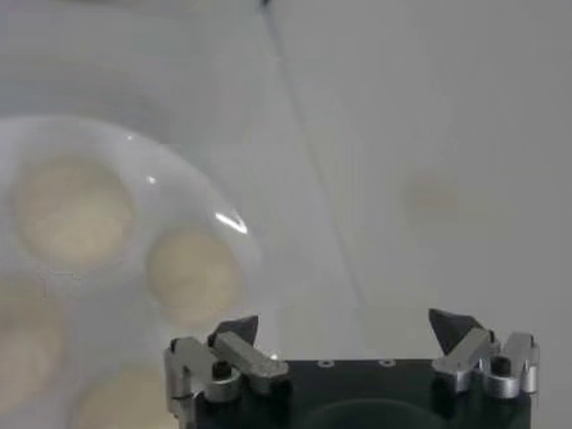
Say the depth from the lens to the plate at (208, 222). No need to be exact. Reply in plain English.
Close to 416 millimetres.
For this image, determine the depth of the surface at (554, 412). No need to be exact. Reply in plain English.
Somewhere near 441 millimetres.
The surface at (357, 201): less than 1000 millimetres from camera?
yes
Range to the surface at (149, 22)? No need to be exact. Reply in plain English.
I'd estimate 471 millimetres.
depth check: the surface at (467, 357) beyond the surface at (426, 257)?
no
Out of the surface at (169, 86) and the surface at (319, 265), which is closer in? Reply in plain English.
I'd say the surface at (169, 86).
